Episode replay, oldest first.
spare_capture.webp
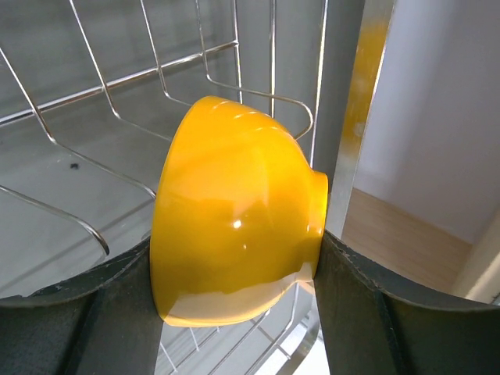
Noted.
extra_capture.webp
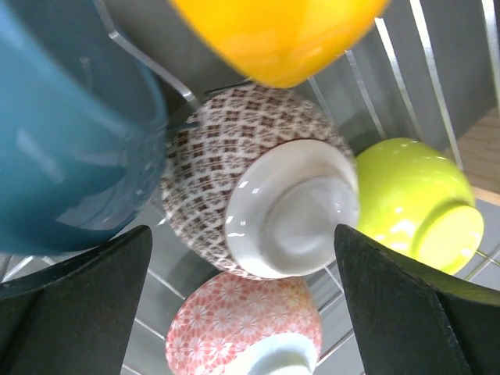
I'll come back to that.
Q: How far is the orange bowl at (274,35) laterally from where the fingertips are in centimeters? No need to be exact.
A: 1 centimetre right.
